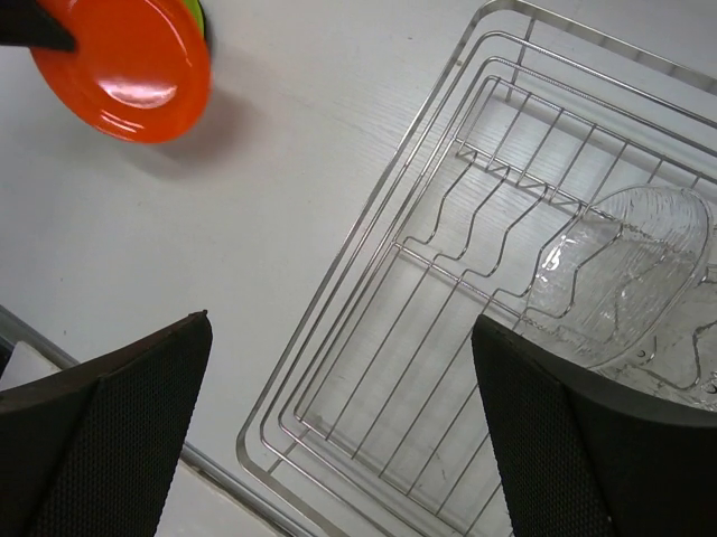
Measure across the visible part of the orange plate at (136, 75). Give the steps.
Actual size ≈ 14.7 cm
Edges: (40, 71), (210, 71)
Size in the image = 210 - 40 = 170 px
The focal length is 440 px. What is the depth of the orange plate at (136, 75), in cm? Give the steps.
Depth = focal length * actual size / size in the image = 440 * 14.7 / 170 = 38.0 cm
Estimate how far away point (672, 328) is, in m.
0.324
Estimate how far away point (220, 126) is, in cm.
47.3
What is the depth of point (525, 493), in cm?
10.1
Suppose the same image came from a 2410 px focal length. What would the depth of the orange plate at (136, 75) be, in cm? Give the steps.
Depth = focal length * actual size / size in the image = 2410 * 14.7 / 170 = 208.4 cm
